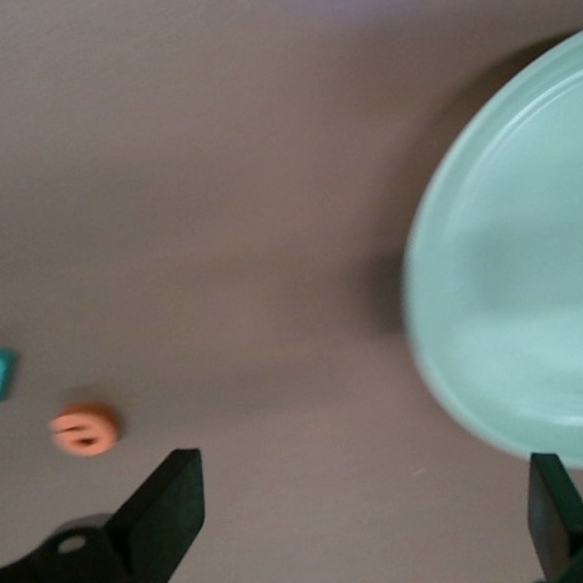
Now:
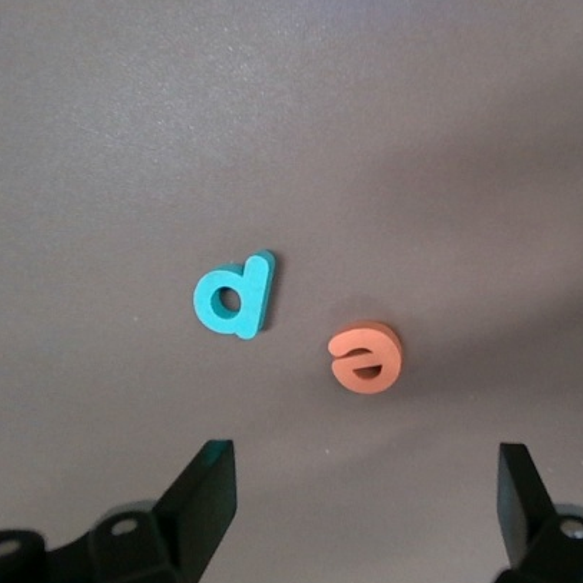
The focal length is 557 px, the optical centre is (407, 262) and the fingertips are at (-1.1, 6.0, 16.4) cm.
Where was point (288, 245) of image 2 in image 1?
[22, 348]
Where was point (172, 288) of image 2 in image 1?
out of view
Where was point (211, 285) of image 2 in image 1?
out of view
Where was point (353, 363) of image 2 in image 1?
[74, 435]
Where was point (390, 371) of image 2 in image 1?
[103, 444]
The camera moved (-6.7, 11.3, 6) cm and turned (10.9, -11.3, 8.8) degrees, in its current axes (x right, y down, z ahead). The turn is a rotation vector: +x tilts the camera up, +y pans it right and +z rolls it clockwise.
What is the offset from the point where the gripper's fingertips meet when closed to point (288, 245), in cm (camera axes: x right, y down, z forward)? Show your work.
Same point in image 1: (22, 348)
Lens distortion: small
With the camera's turn undone = (22, 348) rotated by (-10.9, 11.3, -8.8) degrees = (174, 494)
Disparity in y = 494 - 245 = 249 px
Pixels from centre = 494 - 262 = 232 px
Depth = (focal length * move down - pixels from centre * move ahead) / disparity = (557 * 11.3 - 232 * 6) / 249 = (6294.1 - 1392) / 249 = 4902.1 / 249 = 19.7 cm
Right of the camera = (x - centre x) * depth / focal length = (288 - 407) * 19.7 / 557 = -4.2 cm
Down from the camera = (y - centre y) * depth / focal length = (245 - 262) * 19.7 / 557 = -0.6 cm
From the fingertips = (right, down, depth) - fingertips = (-4.2, -0.6, 19.7) - (-1.1, 6.0, 16.4) = (-3.1, -6.6, 3.3) cm
Between the fingers? no
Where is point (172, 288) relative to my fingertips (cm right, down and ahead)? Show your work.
Same point in image 1: out of view, so can't triangulate
Estimated depth ≈ 20.2 cm
Right of the camera = (x - centre x) * depth / focal length = (172 - 407) * 20.2 / 557 = -8.5 cm
Down from the camera = (y - centre y) * depth / focal length = (288 - 262) * 20.2 / 557 = 0.9 cm
From the fingertips = (right, down, depth) - fingertips = (-8.5, 0.9, 20.2) - (-1.1, 6.0, 16.4) = (-7.4, -5.1, 3.8) cm
Between the fingers? no
